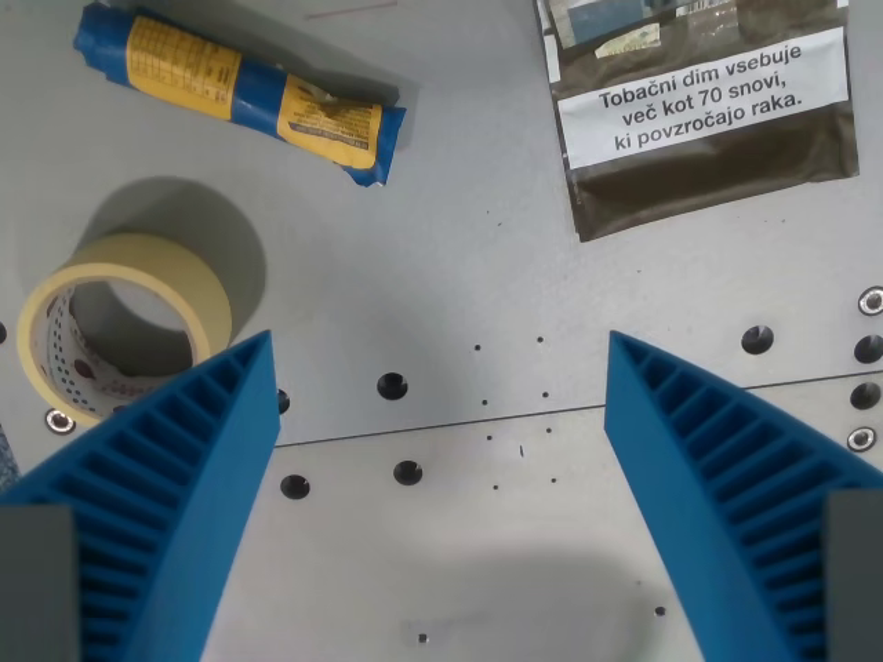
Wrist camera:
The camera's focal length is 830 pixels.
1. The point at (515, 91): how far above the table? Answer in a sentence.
Measured up from the table, the point at (515, 91) is at 0.0 centimeters.
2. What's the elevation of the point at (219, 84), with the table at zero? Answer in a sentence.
Relative to the table, the height of the point at (219, 84) is 3.4 centimeters.
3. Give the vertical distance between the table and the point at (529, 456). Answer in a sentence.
The point at (529, 456) is 0.0 centimeters above the table.
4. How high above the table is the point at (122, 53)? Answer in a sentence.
The point at (122, 53) is 3.4 centimeters above the table.
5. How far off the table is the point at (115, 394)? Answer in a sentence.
Relative to the table, the height of the point at (115, 394) is 2.7 centimeters.
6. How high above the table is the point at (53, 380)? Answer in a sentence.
Relative to the table, the height of the point at (53, 380) is 4.8 centimeters.
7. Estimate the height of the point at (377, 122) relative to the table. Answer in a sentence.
Measured up from the table, the point at (377, 122) is at 2.4 centimeters.
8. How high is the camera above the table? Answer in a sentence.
The camera is 43.1 centimeters above the table.
